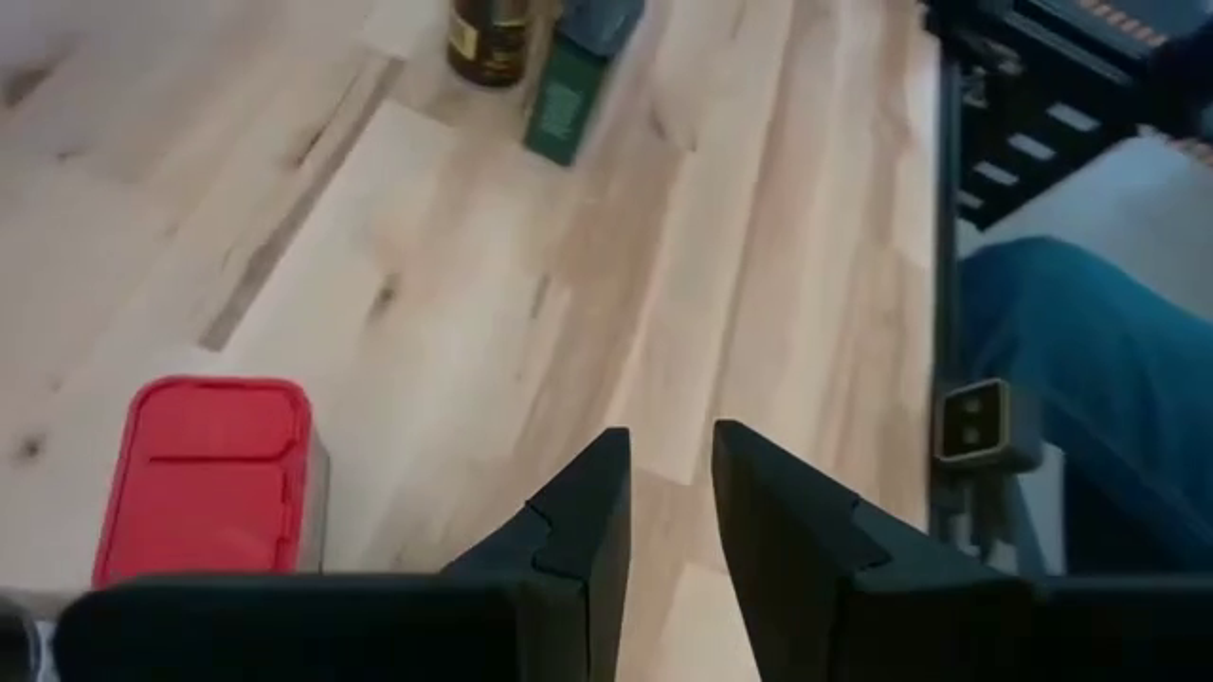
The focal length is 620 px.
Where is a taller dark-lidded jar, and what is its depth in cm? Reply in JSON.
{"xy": [503, 35], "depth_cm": 32.8}
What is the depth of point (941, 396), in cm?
36.3
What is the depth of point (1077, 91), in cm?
57.7
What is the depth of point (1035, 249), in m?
0.538
